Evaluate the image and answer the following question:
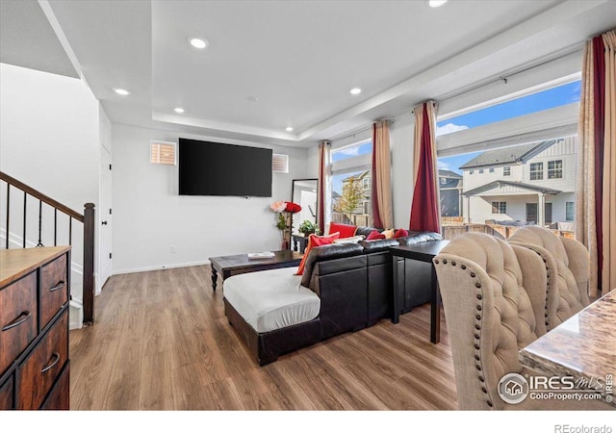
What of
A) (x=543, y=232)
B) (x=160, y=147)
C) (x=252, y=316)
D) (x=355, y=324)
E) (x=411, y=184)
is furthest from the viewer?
(x=160, y=147)

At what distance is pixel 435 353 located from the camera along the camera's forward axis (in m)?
2.11

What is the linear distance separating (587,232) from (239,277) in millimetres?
3147

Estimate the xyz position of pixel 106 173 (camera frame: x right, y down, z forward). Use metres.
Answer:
(-3.08, -0.65, 4.09)

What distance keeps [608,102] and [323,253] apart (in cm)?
265

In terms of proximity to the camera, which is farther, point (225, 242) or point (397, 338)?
point (225, 242)

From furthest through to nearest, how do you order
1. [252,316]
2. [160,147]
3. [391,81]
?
1. [160,147]
2. [391,81]
3. [252,316]

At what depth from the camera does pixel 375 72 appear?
322 cm

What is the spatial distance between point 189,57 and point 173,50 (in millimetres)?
164

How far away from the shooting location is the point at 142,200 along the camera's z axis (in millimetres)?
4871

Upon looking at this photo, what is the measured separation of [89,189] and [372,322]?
3903 millimetres

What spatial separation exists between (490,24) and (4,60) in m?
4.37

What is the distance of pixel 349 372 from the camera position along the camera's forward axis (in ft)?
6.12

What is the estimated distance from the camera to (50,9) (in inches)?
74.2

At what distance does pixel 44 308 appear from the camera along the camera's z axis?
104cm

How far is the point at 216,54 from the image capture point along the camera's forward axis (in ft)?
9.30

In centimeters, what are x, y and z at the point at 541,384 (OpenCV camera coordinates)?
(58, 42, 67)

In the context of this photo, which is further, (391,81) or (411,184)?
(411,184)

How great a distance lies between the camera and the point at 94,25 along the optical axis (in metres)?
2.06

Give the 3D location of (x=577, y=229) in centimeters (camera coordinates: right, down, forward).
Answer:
(243, 12, 242)

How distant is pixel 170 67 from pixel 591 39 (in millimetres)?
4083

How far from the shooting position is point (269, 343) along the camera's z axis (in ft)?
6.48

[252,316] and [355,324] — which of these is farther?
[355,324]
